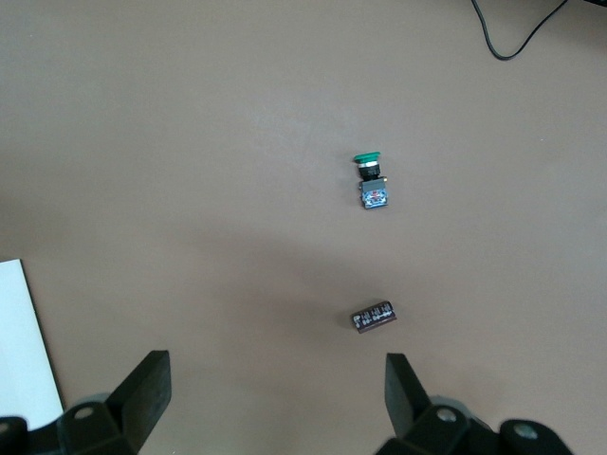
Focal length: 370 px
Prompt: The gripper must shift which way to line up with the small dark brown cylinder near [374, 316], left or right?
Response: The small dark brown cylinder near [374, 316] is positioned to the gripper's right.

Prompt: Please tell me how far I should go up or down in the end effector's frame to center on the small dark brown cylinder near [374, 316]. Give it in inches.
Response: For the arm to point straight at the small dark brown cylinder near [374, 316], its up/down shift in gripper coordinates is 5 in down.

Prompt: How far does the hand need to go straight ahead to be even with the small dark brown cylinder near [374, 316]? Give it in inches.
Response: Measured along the approach axis, the fingertips are short of the small dark brown cylinder near [374, 316] by 15 in.

